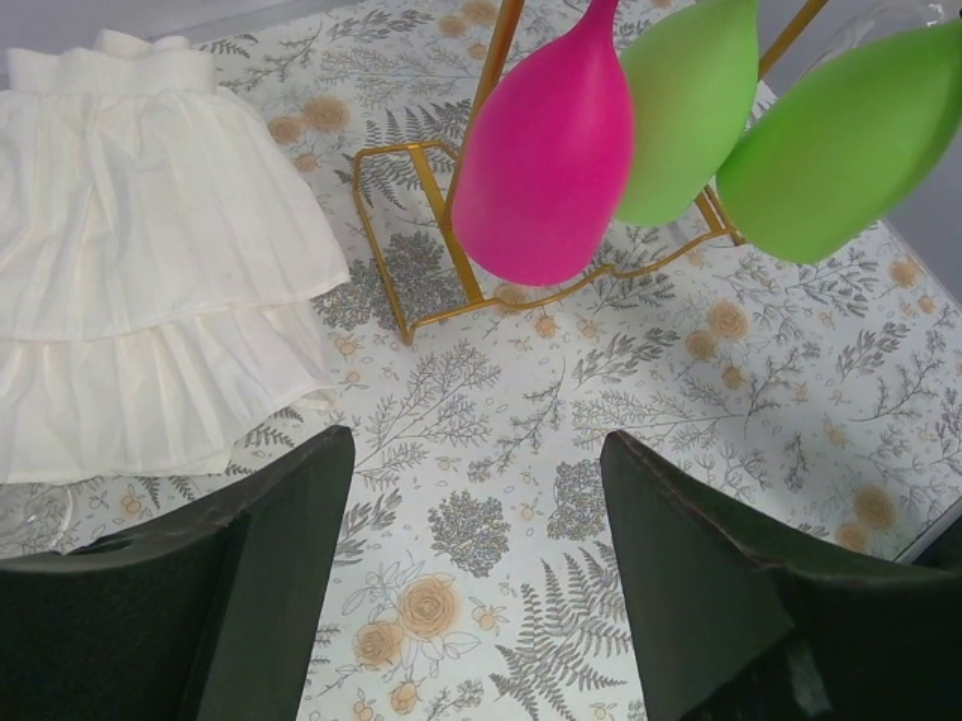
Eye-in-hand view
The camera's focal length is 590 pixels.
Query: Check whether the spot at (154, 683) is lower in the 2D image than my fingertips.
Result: Yes.
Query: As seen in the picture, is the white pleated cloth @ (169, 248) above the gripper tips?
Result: Yes.
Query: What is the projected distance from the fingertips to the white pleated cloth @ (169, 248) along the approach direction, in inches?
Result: About 9.4 in.
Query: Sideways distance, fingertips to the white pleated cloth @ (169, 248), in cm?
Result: 21.4 cm left.
